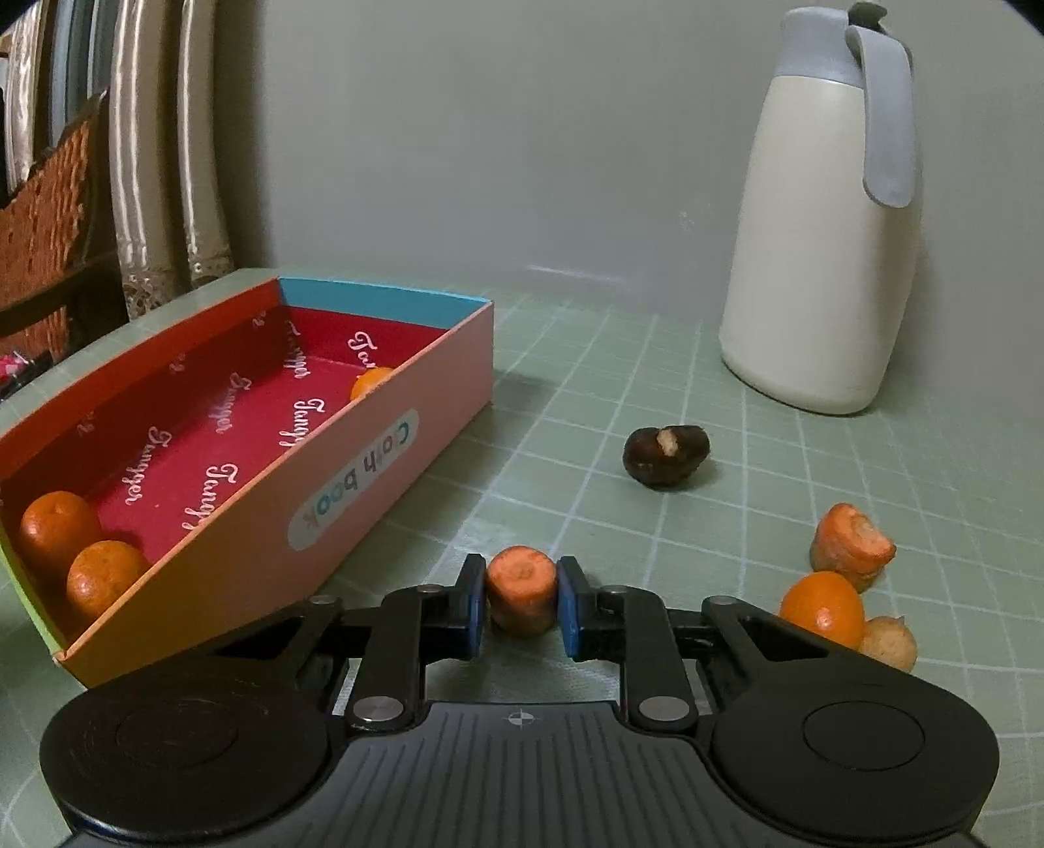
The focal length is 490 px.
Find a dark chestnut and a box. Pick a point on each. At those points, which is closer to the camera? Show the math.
Dark chestnut: at (661, 457), depth ~ 19.9 cm
Box: at (219, 449), depth ~ 22.6 cm
Depths: 19.9 < 22.6
Closer: dark chestnut
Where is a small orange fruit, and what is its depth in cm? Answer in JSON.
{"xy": [824, 605], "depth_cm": 12.8}
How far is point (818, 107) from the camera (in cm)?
18.1
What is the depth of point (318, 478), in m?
0.15
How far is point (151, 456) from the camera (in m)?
0.22
